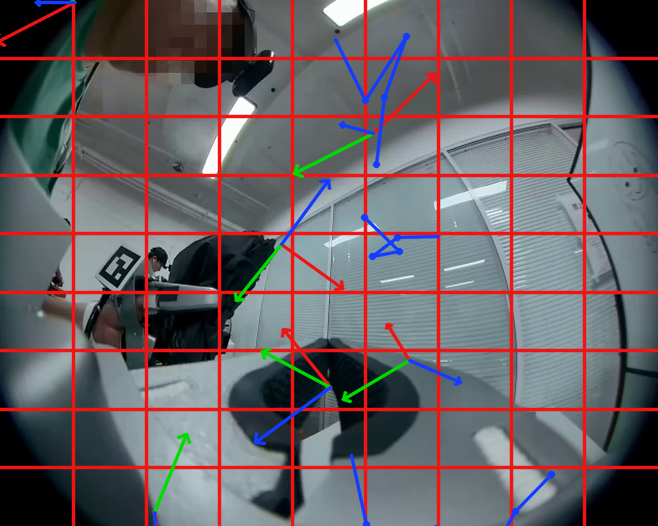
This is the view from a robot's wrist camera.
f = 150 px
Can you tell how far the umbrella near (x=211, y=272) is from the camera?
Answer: Approximately 17.8 cm
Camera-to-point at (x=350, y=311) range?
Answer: Approximately 102.2 cm
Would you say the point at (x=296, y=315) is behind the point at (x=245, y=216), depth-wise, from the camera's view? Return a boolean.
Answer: False
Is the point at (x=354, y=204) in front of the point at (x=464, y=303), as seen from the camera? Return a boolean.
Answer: False
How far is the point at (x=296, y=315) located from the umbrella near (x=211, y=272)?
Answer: Approximately 126.9 cm
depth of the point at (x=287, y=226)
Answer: Approximately 206.6 cm
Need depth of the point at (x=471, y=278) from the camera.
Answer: Approximately 61.8 cm
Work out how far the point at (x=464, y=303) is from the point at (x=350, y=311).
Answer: Approximately 68.0 cm
